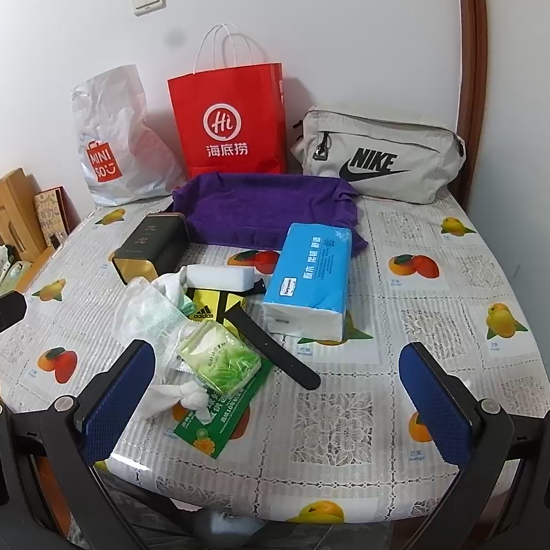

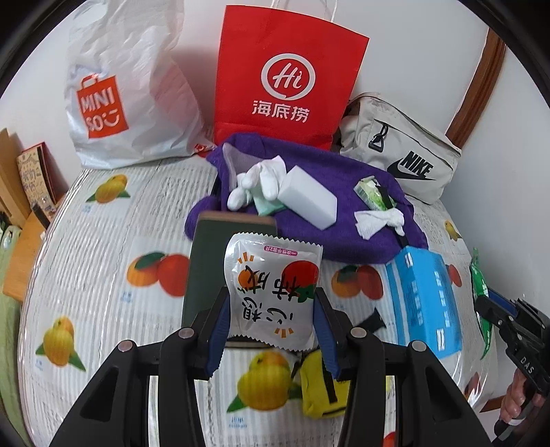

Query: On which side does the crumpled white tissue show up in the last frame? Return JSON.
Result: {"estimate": "right"}
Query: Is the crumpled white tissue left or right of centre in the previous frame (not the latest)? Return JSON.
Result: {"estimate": "left"}
